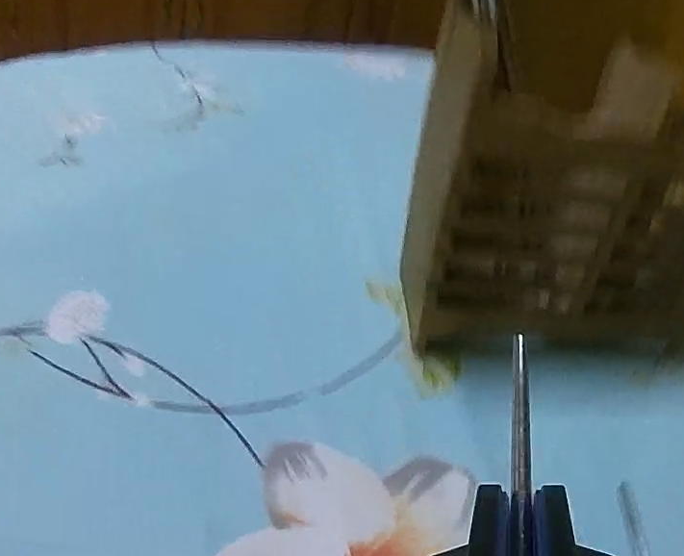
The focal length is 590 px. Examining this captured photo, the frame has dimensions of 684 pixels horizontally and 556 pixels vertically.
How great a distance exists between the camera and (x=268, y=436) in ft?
0.706

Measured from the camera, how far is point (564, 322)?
24.1 cm

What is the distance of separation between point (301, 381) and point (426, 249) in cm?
7.1

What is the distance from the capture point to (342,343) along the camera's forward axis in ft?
0.826

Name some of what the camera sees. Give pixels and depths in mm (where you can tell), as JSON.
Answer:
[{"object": "thin metal utensil", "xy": [520, 408]}, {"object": "floral tablecloth", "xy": [129, 235], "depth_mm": 296}, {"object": "wooden holder", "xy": [591, 215], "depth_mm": 204}]

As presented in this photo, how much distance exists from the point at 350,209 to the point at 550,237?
0.138 m

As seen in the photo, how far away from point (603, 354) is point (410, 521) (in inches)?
5.12

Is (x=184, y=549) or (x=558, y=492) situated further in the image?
(x=184, y=549)

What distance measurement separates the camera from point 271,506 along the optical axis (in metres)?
0.194

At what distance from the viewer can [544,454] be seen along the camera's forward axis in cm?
21.5

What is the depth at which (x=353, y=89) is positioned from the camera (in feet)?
1.443

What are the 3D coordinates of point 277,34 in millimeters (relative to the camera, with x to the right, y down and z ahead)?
(-163, -512, 1191)

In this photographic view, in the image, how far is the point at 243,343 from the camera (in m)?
0.248

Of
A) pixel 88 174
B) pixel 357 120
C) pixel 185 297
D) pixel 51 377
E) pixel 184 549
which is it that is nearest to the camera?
pixel 184 549

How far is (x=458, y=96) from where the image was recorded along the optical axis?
0.181 meters

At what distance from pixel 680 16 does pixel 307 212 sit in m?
0.208

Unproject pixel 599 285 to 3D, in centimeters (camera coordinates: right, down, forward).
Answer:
(10.5, 0.2, 22.8)

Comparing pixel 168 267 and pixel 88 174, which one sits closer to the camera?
pixel 168 267
